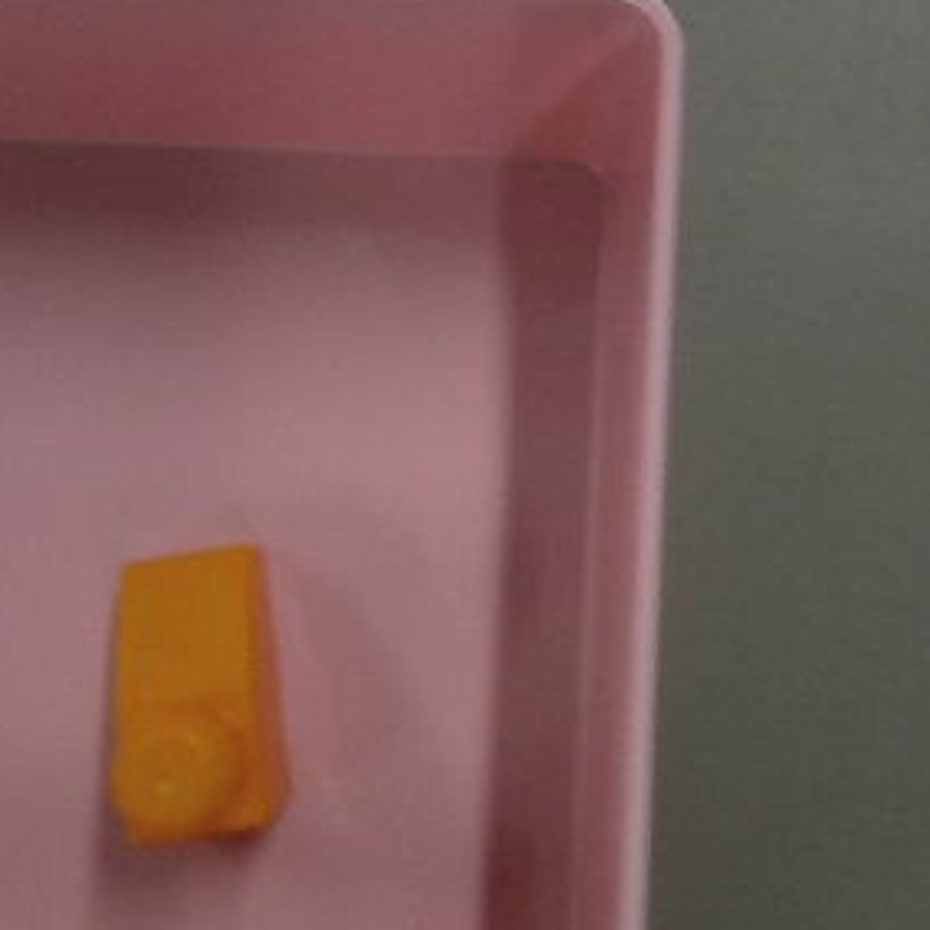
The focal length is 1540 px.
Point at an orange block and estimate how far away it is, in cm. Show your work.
Pixel: (197, 772)
Edges: (111, 705), (273, 685)
Span in pixels = √((273 - 111)² + (705 - 685)²) = 163 px
Real span ≈ 3.6 cm
Depth = focal length · real span / span in pixels = 1540 · 3.6 / 163 = 34.0 cm
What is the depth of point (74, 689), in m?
0.383
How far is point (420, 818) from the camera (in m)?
0.377
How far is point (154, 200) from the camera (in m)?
0.403
